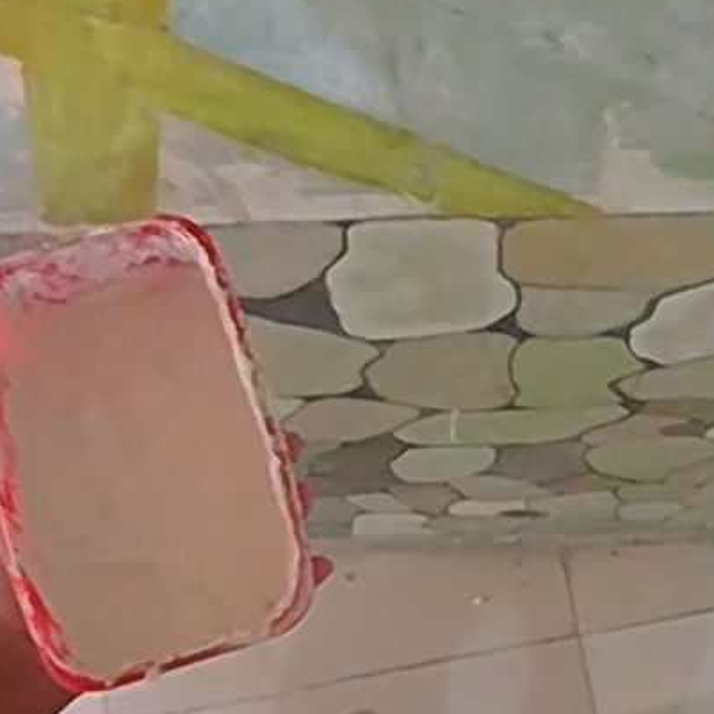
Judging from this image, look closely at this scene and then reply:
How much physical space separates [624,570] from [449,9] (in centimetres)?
117.0

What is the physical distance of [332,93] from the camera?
47.1 centimetres

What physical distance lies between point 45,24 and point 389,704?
1183 millimetres

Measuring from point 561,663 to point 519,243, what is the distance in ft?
3.16

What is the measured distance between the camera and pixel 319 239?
0.62m

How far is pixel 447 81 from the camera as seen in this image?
1.520 ft

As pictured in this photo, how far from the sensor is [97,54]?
1.450ft

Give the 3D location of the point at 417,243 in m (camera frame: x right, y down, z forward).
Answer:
(0.032, -0.060, 0.617)

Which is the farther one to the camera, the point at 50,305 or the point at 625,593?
the point at 625,593

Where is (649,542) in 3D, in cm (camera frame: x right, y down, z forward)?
(38.1, 24.1, 148.2)

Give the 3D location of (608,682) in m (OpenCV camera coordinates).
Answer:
(0.322, 0.418, 1.449)

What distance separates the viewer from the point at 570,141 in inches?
20.01

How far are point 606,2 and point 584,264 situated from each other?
258mm

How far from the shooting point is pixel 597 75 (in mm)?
458

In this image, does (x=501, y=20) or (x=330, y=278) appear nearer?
(x=501, y=20)

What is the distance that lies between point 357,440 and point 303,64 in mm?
578

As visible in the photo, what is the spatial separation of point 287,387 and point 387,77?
0.43m

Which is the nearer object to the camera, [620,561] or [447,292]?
[447,292]

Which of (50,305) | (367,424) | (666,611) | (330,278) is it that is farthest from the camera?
(666,611)

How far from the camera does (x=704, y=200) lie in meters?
0.57

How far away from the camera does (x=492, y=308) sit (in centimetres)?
72.3

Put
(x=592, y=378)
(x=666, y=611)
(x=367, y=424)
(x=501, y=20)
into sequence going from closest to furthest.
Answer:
(x=501, y=20), (x=592, y=378), (x=367, y=424), (x=666, y=611)

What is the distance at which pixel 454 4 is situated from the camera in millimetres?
414
